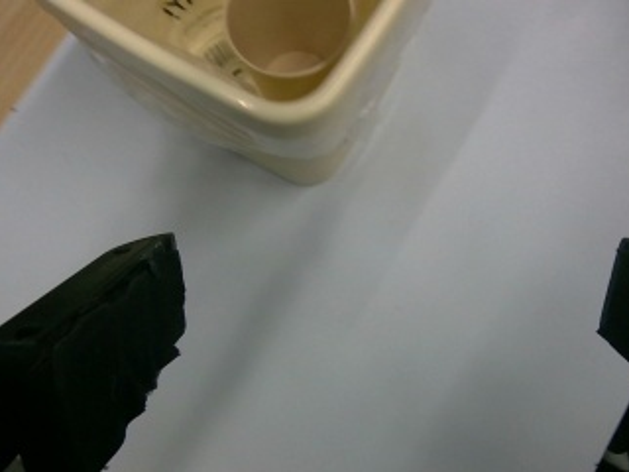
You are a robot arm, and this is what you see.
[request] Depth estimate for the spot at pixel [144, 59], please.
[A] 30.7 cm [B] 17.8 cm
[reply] B
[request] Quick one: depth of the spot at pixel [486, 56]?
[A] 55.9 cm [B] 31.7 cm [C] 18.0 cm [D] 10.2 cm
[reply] B
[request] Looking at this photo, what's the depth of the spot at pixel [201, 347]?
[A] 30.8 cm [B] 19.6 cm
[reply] A
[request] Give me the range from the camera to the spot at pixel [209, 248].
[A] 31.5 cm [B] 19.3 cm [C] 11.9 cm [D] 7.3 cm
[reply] A
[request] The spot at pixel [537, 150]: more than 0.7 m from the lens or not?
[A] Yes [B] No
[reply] B
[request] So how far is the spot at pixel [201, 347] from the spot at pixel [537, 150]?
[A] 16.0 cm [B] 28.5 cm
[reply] B
